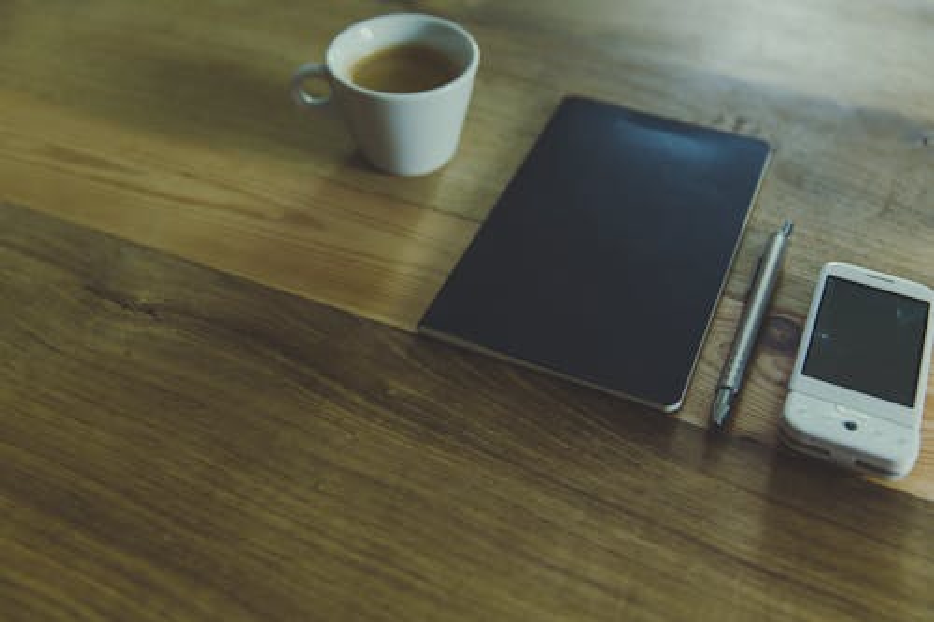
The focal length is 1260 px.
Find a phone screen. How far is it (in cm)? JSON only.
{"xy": [867, 340], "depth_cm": 57.9}
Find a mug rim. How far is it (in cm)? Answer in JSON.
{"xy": [404, 17], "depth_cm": 69.9}
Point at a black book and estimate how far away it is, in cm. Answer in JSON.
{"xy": [606, 251], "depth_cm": 63.8}
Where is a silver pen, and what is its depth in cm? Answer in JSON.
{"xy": [750, 324], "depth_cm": 60.3}
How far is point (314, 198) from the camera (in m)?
0.689
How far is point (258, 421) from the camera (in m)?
0.586
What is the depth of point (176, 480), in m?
0.566
